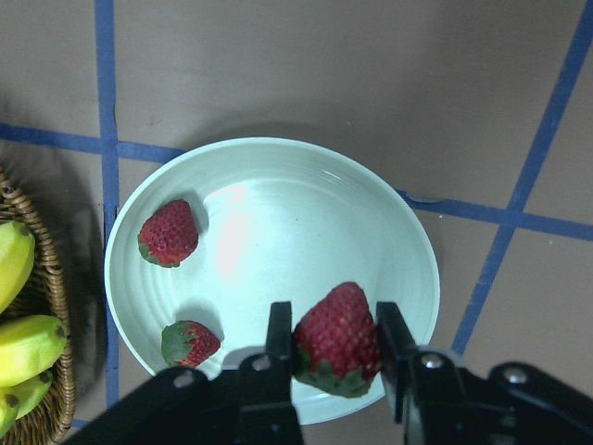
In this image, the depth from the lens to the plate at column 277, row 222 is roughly 25.5 centimeters.
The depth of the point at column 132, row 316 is 26.9 centimeters.
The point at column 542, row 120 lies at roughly 22.9 centimeters from the camera.
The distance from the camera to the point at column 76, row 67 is 23.1 centimeters.
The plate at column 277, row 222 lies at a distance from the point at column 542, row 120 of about 15.4 centimeters.
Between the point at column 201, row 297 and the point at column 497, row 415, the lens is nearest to the point at column 497, row 415.
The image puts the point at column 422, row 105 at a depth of 22.9 centimeters.
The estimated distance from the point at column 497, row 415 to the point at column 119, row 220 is 20.3 centimeters.
